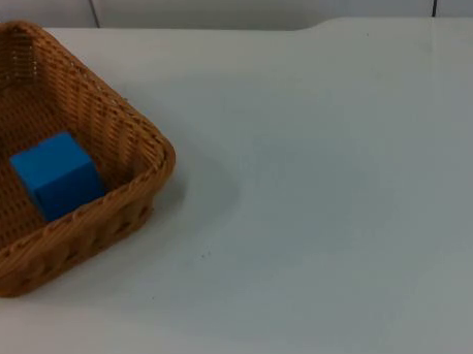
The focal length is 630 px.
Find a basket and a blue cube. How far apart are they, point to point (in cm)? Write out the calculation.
Basket: pixel (35, 92), depth ≈ 63.1 cm
Blue cube: pixel (60, 178), depth ≈ 48.0 cm
Difference in the image plane ≈ 13.1 cm
Depth difference = 63.1 − 48.0 = 15.1 cm
Total distance = √(difference in the image plane² + depth difference²) = √(13.1² + 15.1²) = 20.0 cm
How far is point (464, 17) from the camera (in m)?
0.717
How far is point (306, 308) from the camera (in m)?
0.470
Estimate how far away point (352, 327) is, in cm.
45.7
